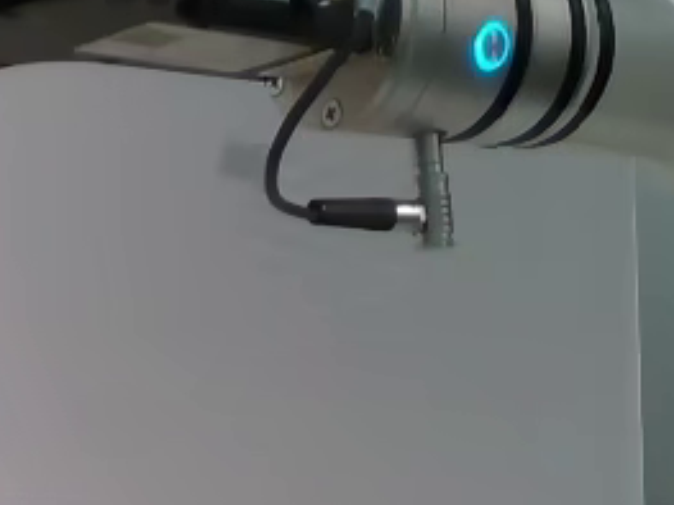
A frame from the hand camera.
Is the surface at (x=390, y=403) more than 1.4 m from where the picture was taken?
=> nope
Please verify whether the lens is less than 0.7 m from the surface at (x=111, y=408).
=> nope
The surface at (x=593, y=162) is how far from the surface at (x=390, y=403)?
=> Close to 0.163 m.
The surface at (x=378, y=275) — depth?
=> It's roughly 0.812 m from the lens.
